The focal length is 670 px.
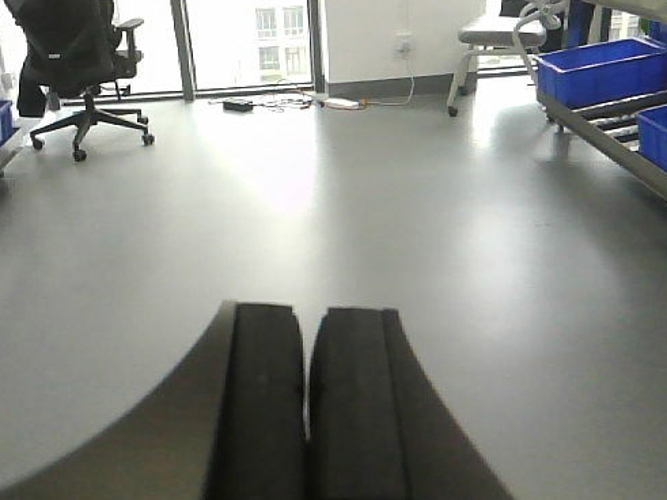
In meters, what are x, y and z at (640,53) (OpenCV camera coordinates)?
(1.328, -0.856, 2.990)

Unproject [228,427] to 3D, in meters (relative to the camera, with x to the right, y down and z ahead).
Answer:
(-0.013, 0.022, 0.086)

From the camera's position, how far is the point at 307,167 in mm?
3005

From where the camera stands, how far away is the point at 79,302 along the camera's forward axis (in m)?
2.05

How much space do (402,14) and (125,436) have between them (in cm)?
404.9

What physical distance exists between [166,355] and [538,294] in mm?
1052

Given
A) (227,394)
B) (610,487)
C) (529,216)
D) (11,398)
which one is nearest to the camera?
(227,394)

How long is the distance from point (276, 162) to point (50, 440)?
181.1cm

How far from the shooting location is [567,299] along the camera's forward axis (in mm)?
1951

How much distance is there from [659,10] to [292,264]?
54.60 inches

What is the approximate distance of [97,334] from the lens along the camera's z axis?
74.30 inches

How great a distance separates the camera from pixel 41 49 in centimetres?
316.0

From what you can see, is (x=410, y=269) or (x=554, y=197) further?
(x=554, y=197)

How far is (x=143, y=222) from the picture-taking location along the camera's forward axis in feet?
8.42

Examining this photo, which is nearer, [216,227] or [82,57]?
[216,227]

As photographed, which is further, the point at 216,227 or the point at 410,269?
the point at 216,227

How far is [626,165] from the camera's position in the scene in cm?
241.2

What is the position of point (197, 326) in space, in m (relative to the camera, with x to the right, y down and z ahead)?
(-0.382, 0.216, 1.895)

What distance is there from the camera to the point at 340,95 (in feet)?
13.33

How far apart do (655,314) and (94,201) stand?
6.886ft

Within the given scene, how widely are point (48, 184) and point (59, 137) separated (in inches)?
29.16

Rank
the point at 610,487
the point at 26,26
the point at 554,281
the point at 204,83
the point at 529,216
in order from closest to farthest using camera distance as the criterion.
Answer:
the point at 610,487 < the point at 554,281 < the point at 529,216 < the point at 26,26 < the point at 204,83

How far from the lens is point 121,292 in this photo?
2090mm
